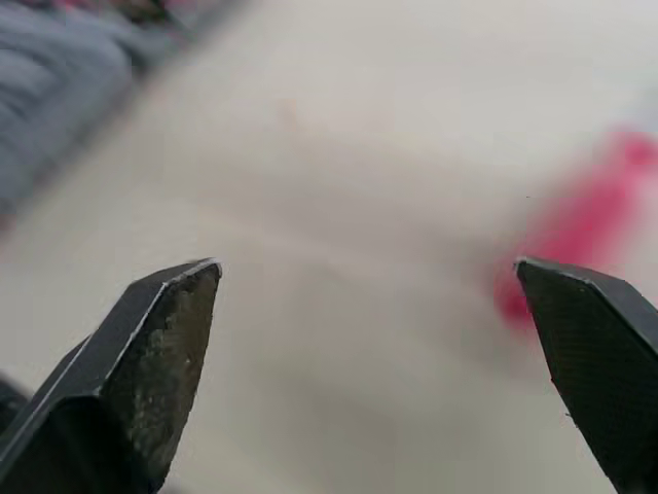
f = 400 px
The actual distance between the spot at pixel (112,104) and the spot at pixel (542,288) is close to 21.2 cm.
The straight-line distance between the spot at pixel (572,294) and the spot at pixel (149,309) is 7.7 cm.
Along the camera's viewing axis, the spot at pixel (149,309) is 6.5 cm out.
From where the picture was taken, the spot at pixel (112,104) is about 20.1 cm away.
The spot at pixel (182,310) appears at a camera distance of 7.4 cm.
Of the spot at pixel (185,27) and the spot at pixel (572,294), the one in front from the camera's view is the spot at pixel (572,294).
